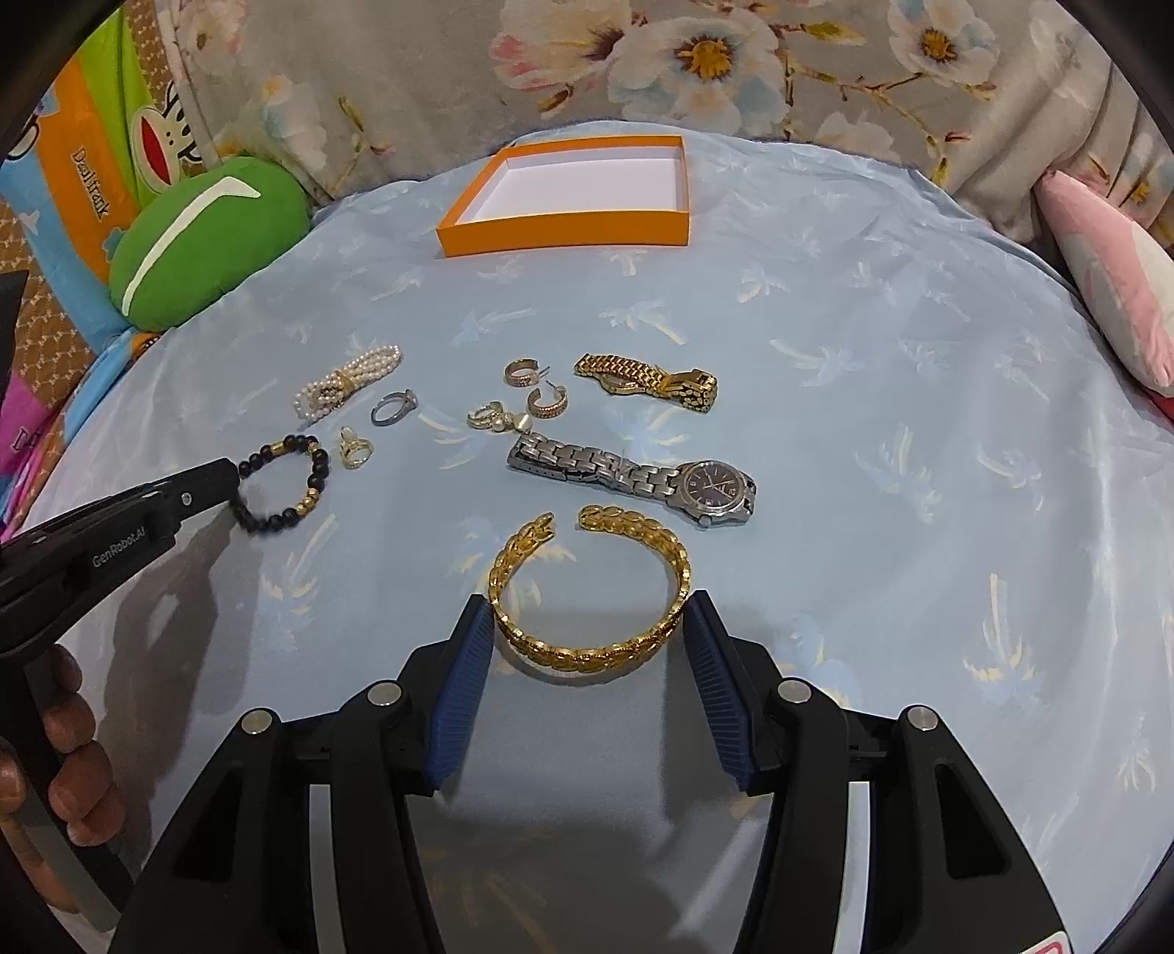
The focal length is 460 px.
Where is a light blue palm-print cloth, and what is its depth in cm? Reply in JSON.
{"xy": [960, 531], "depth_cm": 13.3}
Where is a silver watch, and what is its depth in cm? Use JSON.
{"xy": [711, 492], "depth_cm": 15.1}
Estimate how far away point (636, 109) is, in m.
0.418
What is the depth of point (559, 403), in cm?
19.1
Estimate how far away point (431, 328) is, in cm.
25.4
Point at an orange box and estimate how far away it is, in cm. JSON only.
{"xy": [601, 190], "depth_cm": 38.2}
